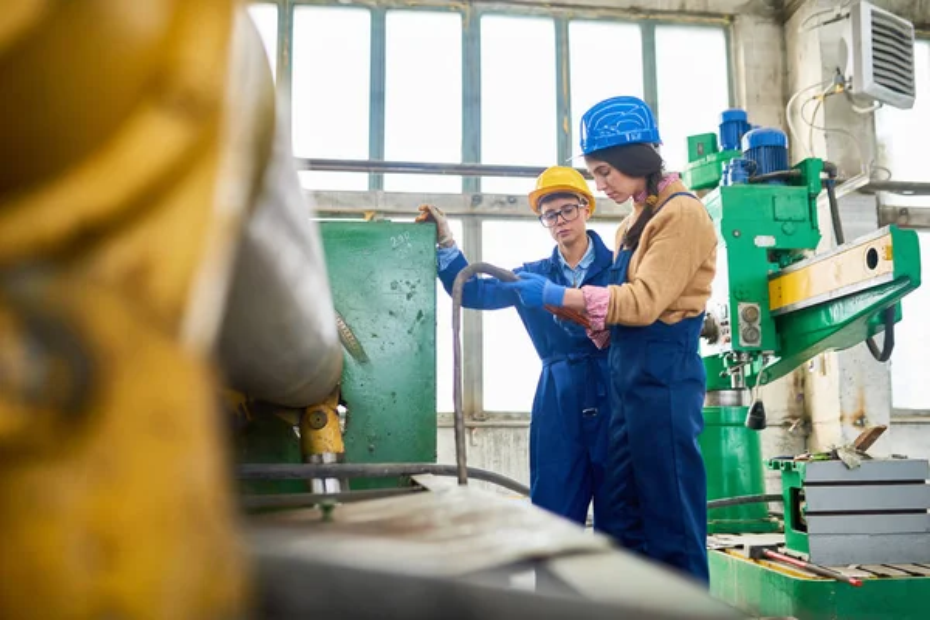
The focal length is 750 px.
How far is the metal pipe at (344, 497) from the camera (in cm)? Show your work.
Opposite edges: (241, 500), (424, 490)
Actual size ≈ 26.5 cm
Size in the image = √((424 − 241)² + (500 − 490)²) = 183 px
Depth = focal length × actual size ÷ size in the image = 750 × 26.5 ÷ 183 = 108.6 cm
